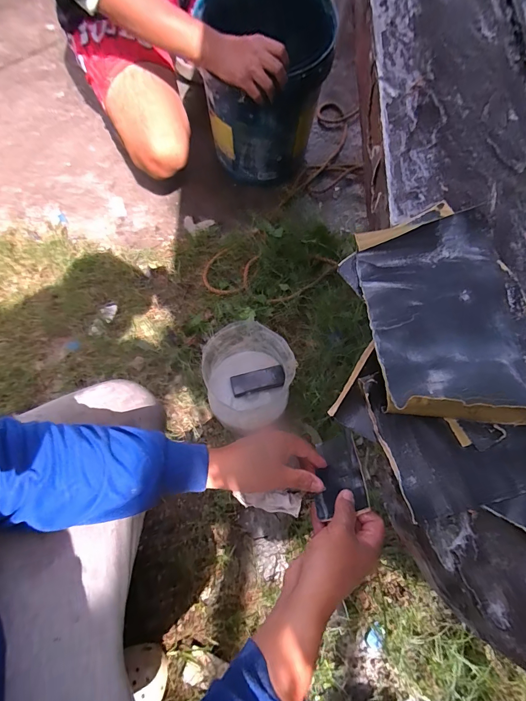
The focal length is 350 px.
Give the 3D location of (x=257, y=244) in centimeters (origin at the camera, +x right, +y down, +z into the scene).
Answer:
(-1.7, -26.6, 93.2)

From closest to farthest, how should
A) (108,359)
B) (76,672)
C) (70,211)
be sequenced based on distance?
(76,672), (108,359), (70,211)

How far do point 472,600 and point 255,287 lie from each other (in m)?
0.806

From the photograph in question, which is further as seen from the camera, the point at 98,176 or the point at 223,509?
the point at 98,176

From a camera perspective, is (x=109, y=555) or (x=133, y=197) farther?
(x=133, y=197)

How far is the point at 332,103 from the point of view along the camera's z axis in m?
1.168

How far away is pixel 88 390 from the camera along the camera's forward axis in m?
0.457

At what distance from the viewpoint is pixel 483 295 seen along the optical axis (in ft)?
0.592

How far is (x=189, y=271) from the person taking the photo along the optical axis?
95.8 cm

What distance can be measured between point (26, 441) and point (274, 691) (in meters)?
0.316

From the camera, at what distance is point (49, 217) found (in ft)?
3.397

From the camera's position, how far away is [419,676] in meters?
0.581

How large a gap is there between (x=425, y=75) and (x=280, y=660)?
1.451 feet

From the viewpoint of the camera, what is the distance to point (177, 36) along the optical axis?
69.3 centimetres

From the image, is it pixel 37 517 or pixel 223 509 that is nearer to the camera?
pixel 37 517

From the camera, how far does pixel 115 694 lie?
0.296m

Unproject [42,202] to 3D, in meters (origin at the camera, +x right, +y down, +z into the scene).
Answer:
(-0.649, -0.427, 1.055)

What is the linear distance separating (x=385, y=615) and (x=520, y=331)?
671 mm

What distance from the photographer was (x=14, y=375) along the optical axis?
80.0cm

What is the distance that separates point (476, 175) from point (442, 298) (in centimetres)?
8.6

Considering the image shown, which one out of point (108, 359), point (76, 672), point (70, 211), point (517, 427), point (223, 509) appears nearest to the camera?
point (517, 427)

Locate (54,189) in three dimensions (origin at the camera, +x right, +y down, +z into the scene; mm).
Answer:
(-619, -469, 1069)

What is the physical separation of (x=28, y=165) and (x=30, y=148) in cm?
6.0
